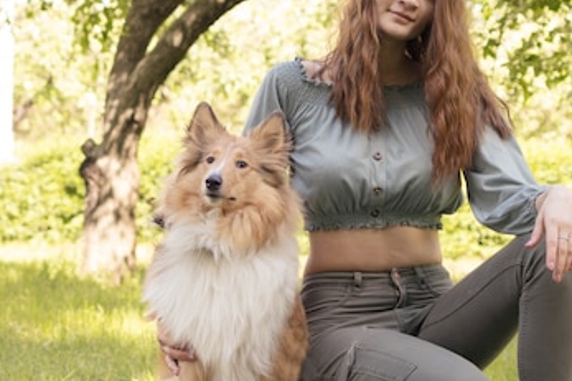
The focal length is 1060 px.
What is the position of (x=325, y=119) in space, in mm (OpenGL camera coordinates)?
(149, 267, -3990)

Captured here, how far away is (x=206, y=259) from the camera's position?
12.4 feet

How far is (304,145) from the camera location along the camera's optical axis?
13.1 ft

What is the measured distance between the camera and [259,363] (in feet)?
12.3

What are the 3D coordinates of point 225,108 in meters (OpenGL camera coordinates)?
(-2.04, 2.77, -35.86)

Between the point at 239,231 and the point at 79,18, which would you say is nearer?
the point at 239,231

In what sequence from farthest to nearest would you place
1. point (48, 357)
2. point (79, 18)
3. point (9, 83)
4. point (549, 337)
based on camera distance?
point (9, 83) > point (79, 18) > point (48, 357) > point (549, 337)

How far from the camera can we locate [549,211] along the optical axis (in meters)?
3.38

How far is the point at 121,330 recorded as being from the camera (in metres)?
7.80

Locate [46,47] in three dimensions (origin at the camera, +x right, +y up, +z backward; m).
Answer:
(-6.67, 4.01, -30.12)

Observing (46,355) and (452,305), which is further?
(46,355)

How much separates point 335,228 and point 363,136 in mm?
357

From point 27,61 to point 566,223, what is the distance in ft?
95.9

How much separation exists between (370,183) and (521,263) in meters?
0.65

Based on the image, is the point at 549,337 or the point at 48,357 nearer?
the point at 549,337

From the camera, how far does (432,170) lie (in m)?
3.87

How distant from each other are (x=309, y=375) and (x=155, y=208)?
0.85 m

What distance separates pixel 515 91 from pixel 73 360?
6.16 m

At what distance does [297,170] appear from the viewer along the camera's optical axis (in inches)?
157

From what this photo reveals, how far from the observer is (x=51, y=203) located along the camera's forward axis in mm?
18510

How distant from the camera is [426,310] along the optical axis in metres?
3.84

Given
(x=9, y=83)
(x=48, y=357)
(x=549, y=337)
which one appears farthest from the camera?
(x=9, y=83)

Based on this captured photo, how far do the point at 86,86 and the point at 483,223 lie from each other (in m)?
26.8
